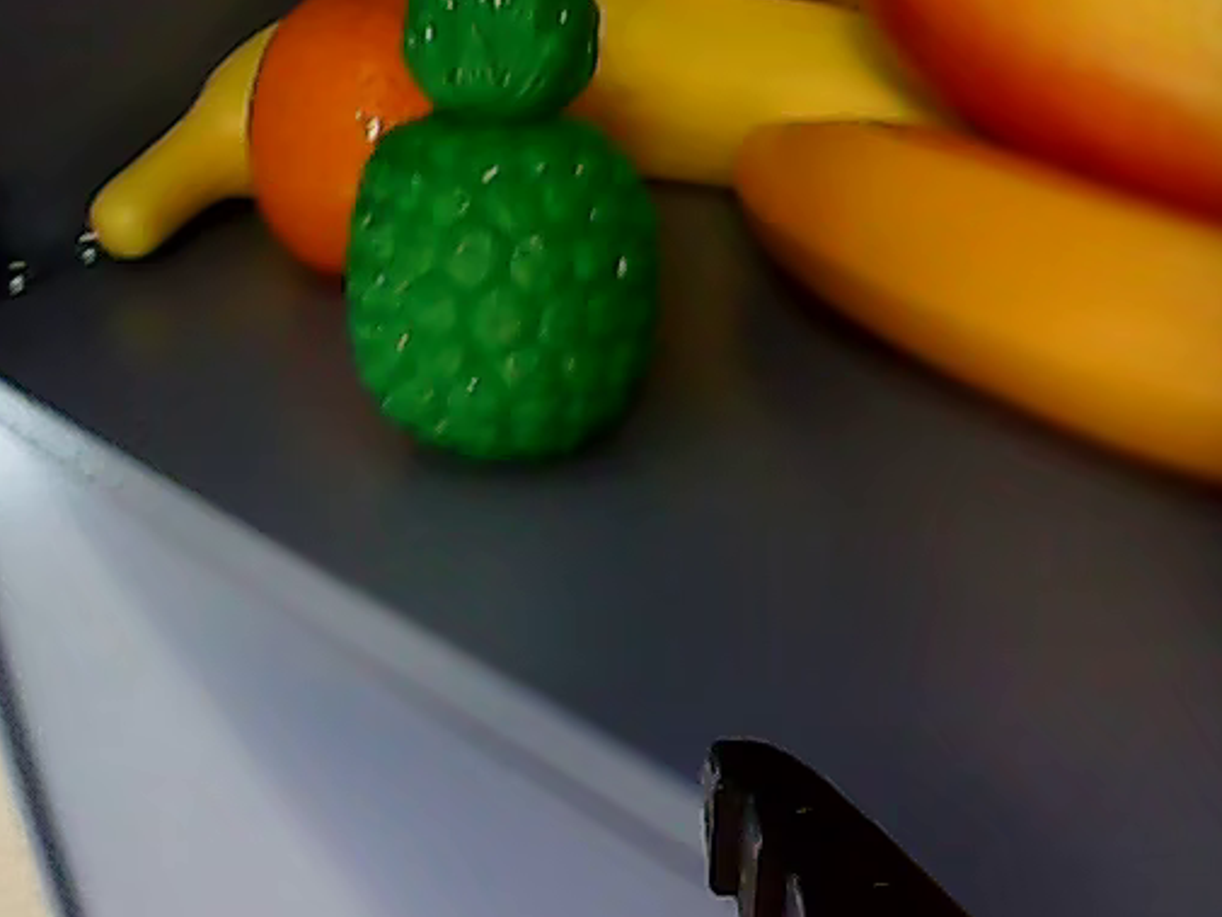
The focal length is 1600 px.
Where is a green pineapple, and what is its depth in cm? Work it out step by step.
Location: (499, 274)
Edge pixels: (359, 187), (644, 187)
Size in the image = 644 - 359 = 285 px
Physical size: about 3.5 cm
Depth = focal length * physical size / size in the image = 1600 * 3.5 / 285 = 19.6 cm
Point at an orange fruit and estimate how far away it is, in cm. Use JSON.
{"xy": [315, 122], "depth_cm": 24.0}
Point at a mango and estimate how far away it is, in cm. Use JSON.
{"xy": [1090, 32], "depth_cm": 18.5}
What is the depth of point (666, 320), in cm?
24.0
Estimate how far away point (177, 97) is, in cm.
28.8
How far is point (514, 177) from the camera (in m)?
0.185
